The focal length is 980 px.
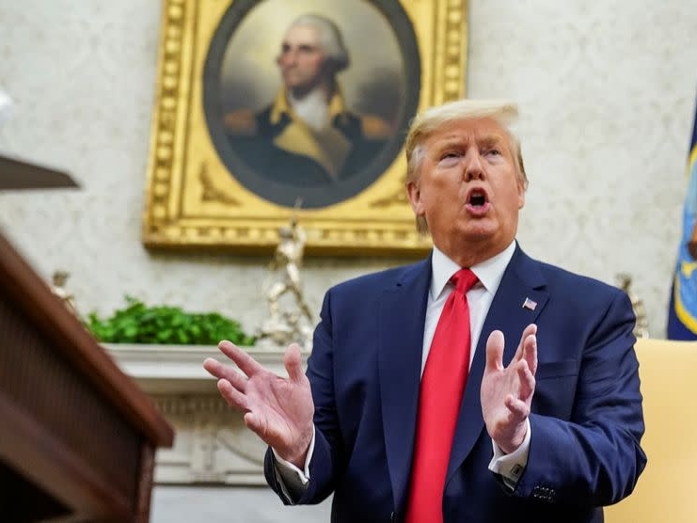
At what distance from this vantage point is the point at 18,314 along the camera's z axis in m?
0.72

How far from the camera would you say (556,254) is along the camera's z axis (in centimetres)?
509

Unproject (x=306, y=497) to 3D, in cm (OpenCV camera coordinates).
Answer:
(-8, 46, 190)

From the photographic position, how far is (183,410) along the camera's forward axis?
4753 millimetres

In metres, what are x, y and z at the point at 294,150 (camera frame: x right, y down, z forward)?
(-0.28, -0.59, 5.18)

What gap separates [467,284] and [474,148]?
0.32 meters

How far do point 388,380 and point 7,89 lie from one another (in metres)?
4.08

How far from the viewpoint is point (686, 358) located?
2.33 metres

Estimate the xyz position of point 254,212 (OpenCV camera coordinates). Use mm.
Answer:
(-491, -258, 5112)

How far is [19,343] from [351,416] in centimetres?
143

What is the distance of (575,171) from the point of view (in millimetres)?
5134

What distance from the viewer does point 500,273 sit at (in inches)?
86.5

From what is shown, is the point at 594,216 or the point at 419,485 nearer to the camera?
the point at 419,485

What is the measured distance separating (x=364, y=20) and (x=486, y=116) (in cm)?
317

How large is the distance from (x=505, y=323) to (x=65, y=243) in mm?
3719

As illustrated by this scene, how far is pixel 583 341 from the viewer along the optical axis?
2.00 metres

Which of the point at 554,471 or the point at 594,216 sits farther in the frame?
the point at 594,216

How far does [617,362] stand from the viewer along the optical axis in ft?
6.51

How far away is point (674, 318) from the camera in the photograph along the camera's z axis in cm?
414

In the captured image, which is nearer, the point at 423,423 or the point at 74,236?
the point at 423,423

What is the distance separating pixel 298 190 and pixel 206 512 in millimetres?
1692
